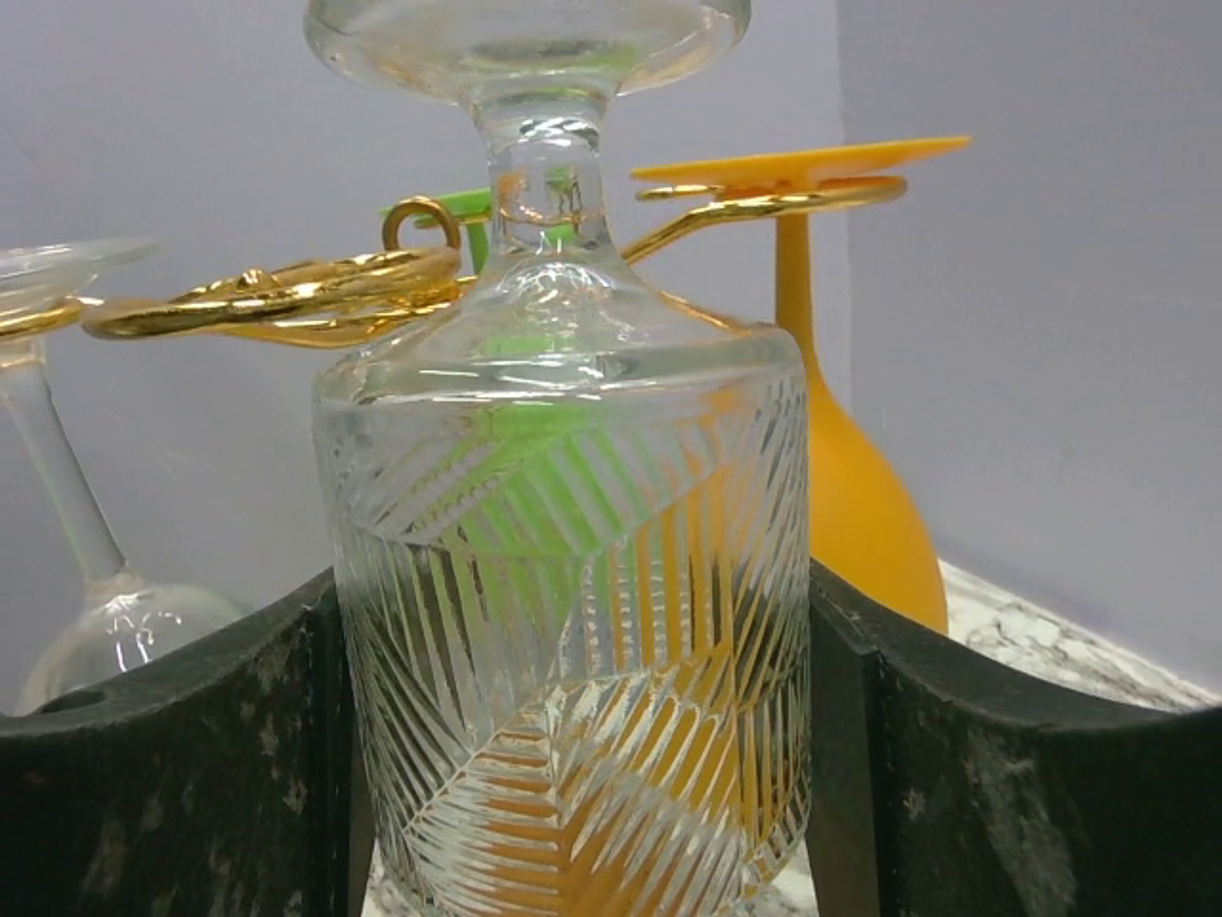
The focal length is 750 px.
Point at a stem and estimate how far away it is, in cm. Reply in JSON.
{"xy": [23, 377], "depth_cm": 15.8}
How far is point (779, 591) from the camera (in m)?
0.097
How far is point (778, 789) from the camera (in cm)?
9.8
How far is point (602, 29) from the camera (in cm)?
9.2
